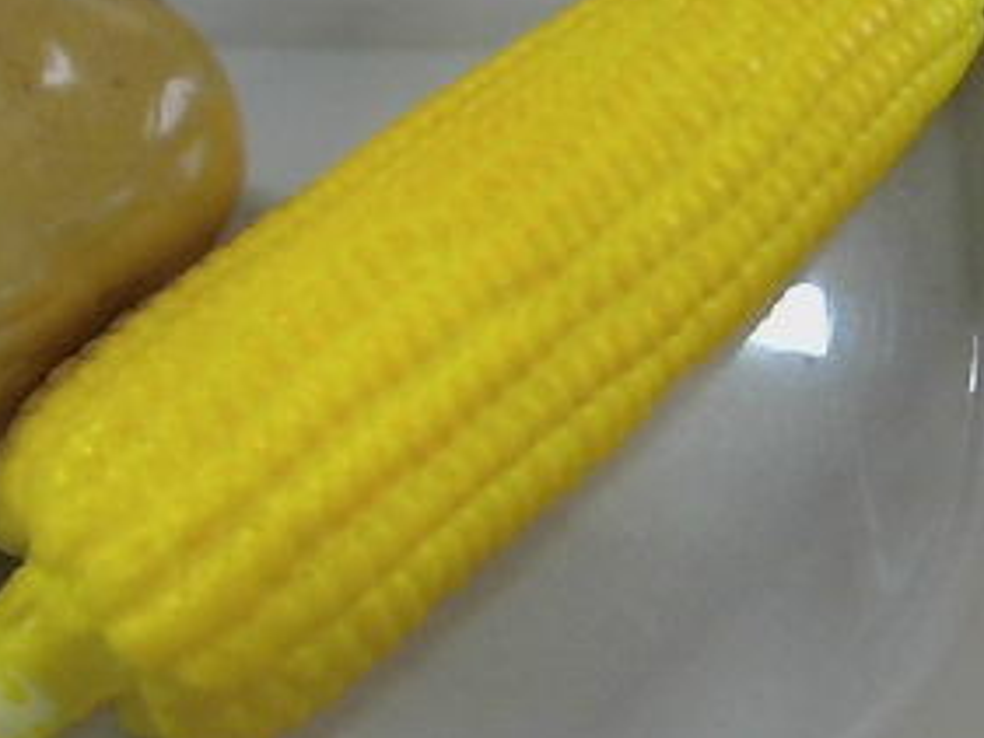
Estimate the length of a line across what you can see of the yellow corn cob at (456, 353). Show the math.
Real size ~ 4.8 cm
Endpoints: (312, 183), (567, 484)
Size in the image = sqrt((567 - 312)**2 + (484 - 183)**2) = 394 px
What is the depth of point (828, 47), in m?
0.212
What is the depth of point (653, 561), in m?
0.217
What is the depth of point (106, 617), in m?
0.172
